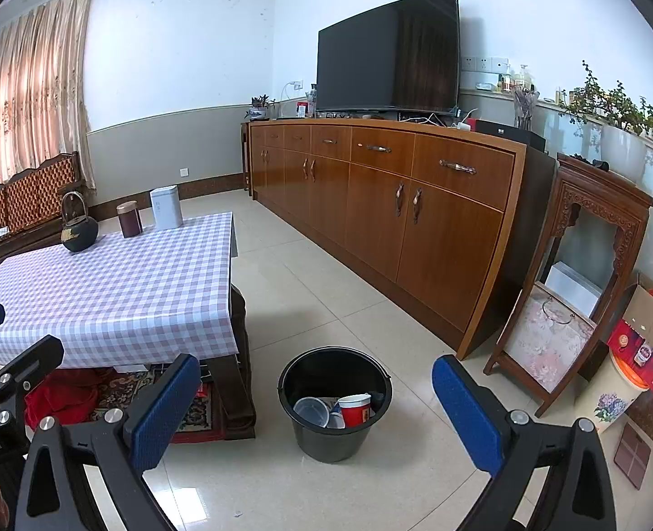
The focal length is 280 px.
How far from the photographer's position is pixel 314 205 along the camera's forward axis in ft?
5.345

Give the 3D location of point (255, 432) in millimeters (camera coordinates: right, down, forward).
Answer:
(-196, 464, 656)

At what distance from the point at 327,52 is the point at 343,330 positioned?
5.872 feet

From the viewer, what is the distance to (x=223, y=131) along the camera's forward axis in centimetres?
259.7

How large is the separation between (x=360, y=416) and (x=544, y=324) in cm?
63.4

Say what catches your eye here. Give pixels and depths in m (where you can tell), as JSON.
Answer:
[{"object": "TV", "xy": [387, 51], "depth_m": 1.118}, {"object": "red paper cup", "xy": [354, 410], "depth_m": 0.549}, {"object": "carved stand", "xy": [584, 276]}, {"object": "long wooden sideboard", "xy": [385, 208], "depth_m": 1.119}]

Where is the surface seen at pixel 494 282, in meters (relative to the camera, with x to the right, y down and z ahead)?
(0.525, 0.050, 0.755)

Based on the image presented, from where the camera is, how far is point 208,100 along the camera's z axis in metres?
2.367

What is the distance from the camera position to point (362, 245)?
1.328 metres

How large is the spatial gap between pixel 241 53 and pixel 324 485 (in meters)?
3.475

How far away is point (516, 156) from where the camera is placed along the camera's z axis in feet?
1.925

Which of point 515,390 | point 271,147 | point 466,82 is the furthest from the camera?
point 271,147

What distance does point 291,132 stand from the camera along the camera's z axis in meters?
1.637

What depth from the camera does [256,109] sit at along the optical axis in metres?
2.459

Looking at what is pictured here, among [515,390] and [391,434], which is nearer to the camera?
[391,434]

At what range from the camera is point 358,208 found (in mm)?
1274

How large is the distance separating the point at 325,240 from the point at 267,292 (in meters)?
0.519

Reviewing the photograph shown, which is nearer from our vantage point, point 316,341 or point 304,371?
point 304,371
